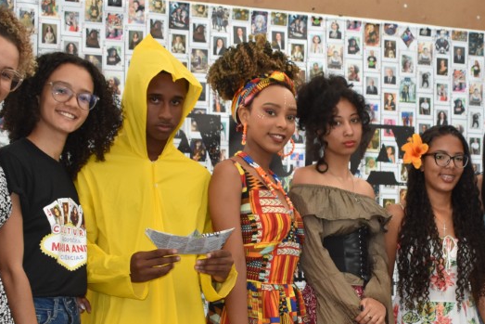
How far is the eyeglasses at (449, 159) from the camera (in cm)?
328.0
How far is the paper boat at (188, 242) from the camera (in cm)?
246.7
